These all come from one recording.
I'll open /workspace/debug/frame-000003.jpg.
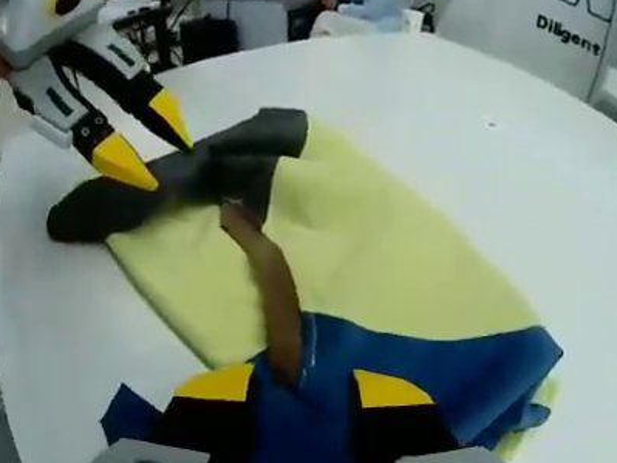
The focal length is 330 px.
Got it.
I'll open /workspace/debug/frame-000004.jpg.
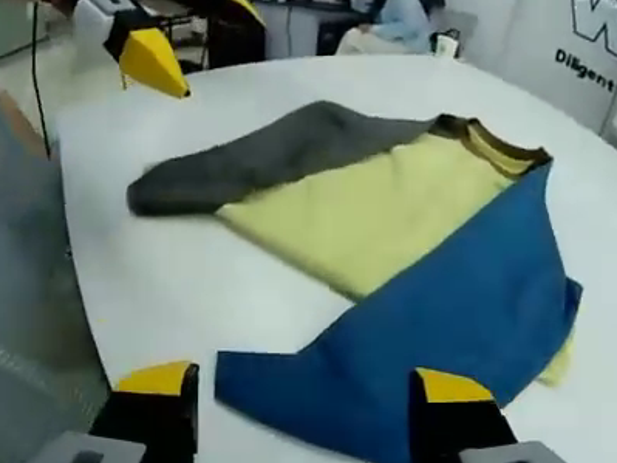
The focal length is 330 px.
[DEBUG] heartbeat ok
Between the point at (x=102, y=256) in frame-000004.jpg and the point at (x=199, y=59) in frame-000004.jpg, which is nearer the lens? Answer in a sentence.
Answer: Between the point at (x=199, y=59) in frame-000004.jpg and the point at (x=102, y=256) in frame-000004.jpg, the one that comes first in depth is the point at (x=102, y=256) in frame-000004.jpg.
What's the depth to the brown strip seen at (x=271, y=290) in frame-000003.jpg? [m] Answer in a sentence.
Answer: From the lens, the brown strip seen at (x=271, y=290) in frame-000003.jpg is about 0.184 metres away.
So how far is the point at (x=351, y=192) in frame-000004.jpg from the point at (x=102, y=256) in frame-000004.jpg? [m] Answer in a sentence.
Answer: The distance of the point at (x=351, y=192) in frame-000004.jpg from the point at (x=102, y=256) in frame-000004.jpg is about 0.213 metres.
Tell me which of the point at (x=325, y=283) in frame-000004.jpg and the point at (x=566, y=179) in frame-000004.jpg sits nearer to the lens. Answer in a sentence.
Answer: Between the point at (x=325, y=283) in frame-000004.jpg and the point at (x=566, y=179) in frame-000004.jpg, the one closer to the camera is the point at (x=325, y=283) in frame-000004.jpg.
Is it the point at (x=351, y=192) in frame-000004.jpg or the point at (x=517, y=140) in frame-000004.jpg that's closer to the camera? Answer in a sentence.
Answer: Depth-wise, of the point at (x=351, y=192) in frame-000004.jpg and the point at (x=517, y=140) in frame-000004.jpg, the nearer is the point at (x=351, y=192) in frame-000004.jpg.
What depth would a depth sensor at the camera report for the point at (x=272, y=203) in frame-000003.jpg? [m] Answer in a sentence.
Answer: The point at (x=272, y=203) in frame-000003.jpg has a depth from the camera of 0.238 metres.
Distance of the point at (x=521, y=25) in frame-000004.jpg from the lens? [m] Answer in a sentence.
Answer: The point at (x=521, y=25) in frame-000004.jpg is at a depth of 1.751 metres.
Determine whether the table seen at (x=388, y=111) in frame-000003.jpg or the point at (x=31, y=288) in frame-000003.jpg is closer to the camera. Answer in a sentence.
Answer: Depth-wise, of the table seen at (x=388, y=111) in frame-000003.jpg and the point at (x=31, y=288) in frame-000003.jpg, the nearer is the point at (x=31, y=288) in frame-000003.jpg.
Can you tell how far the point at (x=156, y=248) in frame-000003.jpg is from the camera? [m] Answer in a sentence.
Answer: In camera coordinates, the point at (x=156, y=248) in frame-000003.jpg has a depth of 0.210 metres.
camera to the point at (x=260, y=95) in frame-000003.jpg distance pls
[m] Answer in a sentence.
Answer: From the lens, the point at (x=260, y=95) in frame-000003.jpg is about 0.415 metres away.
